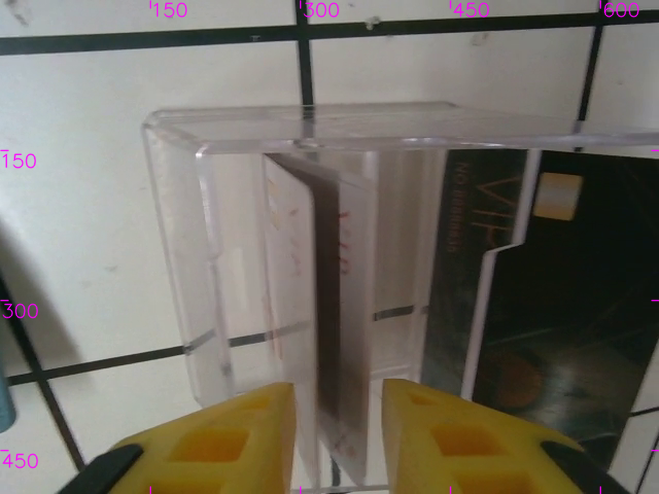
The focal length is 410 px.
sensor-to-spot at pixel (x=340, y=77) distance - 12.2 cm
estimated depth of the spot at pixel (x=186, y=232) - 13.0 cm
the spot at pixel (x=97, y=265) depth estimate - 12.8 cm
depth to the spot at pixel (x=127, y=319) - 13.7 cm
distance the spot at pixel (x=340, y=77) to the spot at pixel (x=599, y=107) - 9.8 cm
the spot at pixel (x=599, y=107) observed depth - 14.6 cm
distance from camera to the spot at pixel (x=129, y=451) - 6.2 cm
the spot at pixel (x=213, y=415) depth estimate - 7.3 cm
